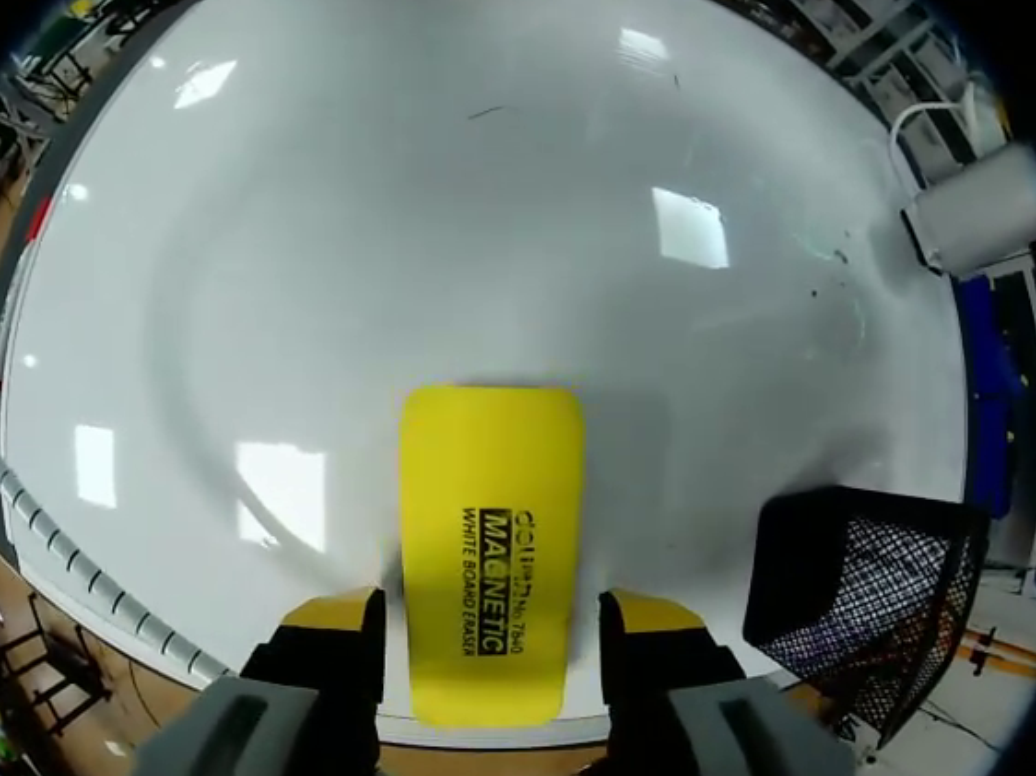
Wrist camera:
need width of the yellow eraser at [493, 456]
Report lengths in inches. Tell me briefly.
The yellow eraser at [493, 456] measures 1.9 inches across.
